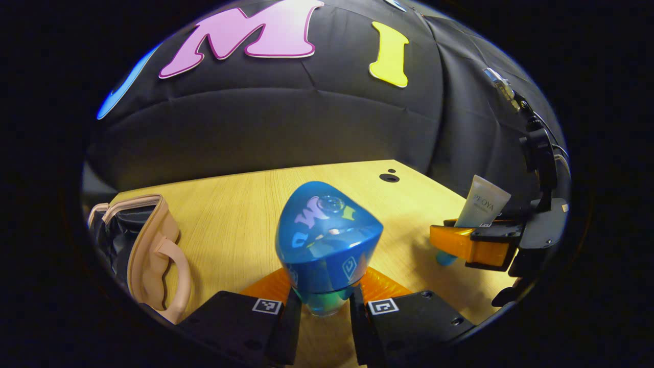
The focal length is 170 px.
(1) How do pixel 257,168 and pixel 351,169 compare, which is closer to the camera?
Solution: Pixel 257,168 is closer to the camera.
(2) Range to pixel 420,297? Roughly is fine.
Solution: Depth: 6 centimetres.
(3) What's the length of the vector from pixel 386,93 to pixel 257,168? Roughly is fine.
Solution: I get 44 centimetres.
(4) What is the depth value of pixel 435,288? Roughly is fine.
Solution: I'd say 15 centimetres.
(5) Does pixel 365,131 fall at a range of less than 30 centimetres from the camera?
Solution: Nope.
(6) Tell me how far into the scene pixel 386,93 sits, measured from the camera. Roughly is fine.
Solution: Depth: 39 centimetres.
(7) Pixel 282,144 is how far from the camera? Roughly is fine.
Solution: Approximately 38 centimetres.
